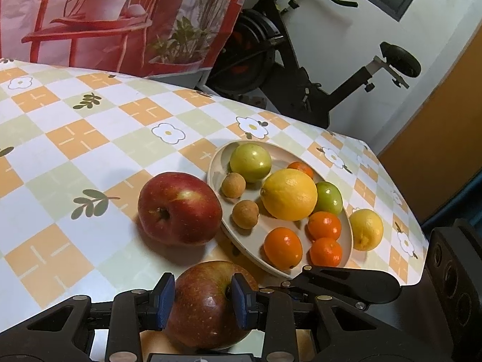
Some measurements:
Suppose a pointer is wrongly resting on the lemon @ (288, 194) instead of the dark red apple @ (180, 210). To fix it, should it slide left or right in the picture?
Left.
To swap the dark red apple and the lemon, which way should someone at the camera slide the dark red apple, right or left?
Right.
